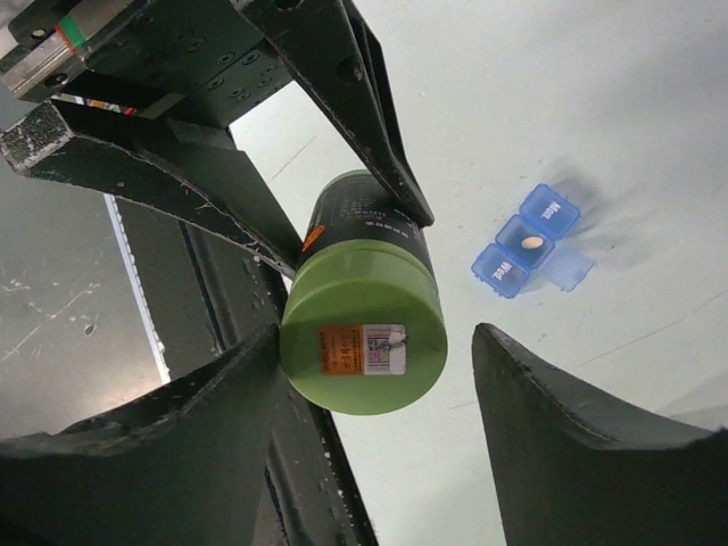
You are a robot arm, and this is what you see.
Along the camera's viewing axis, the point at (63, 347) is 479 mm out.
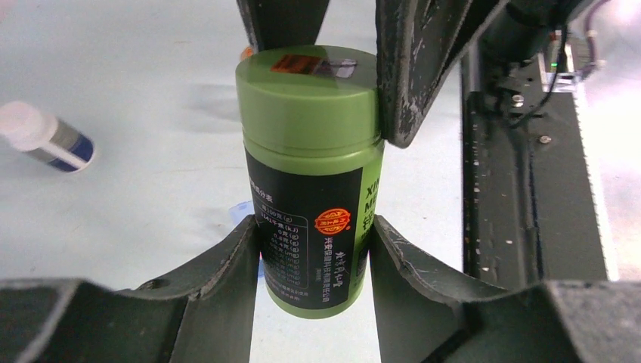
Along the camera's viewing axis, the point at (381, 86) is 88 mm out.
